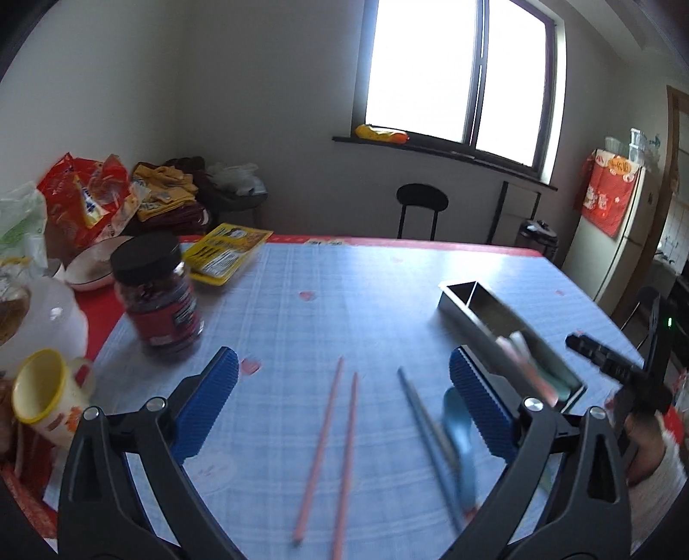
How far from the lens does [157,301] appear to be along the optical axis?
232mm

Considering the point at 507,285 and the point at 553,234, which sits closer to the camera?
the point at 507,285

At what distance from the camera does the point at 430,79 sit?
109.9 centimetres

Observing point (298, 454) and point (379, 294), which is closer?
point (298, 454)

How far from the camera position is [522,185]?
4.421 ft

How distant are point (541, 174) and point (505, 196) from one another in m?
0.482

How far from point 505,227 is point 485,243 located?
18.3cm

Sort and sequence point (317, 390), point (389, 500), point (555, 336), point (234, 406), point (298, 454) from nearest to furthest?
point (389, 500) < point (298, 454) < point (234, 406) < point (317, 390) < point (555, 336)

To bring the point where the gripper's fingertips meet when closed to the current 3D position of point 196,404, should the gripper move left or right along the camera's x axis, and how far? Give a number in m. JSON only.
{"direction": "left", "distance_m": 0.047}

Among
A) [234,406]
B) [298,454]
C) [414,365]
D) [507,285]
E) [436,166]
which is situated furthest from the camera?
[436,166]

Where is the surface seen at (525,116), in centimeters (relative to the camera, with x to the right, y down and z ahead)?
(121.7, -107.1, 122.7)

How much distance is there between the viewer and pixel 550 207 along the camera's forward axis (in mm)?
1446

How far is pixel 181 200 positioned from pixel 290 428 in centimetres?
72.9

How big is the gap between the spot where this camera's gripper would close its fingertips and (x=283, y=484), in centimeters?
16.9

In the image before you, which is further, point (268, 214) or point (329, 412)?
point (268, 214)

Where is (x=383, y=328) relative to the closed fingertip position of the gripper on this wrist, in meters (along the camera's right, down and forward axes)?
(0.056, 0.041, 0.244)

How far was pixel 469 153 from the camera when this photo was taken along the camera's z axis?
51.94 inches

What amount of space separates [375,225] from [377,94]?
2.343 feet

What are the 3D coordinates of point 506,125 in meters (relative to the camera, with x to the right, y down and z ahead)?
(1.037, -0.970, 1.263)

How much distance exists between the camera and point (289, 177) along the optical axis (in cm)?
118.4

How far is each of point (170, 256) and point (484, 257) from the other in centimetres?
67.2

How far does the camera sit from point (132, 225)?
0.571 m

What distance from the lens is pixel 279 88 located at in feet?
3.155

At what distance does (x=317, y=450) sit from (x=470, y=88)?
1.723 metres

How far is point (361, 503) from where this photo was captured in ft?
0.557

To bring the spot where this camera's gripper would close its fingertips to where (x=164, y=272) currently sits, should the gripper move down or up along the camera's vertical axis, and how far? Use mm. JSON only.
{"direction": "up", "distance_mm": 39}

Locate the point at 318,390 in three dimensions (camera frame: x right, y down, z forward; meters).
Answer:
(-0.030, 0.127, 0.278)
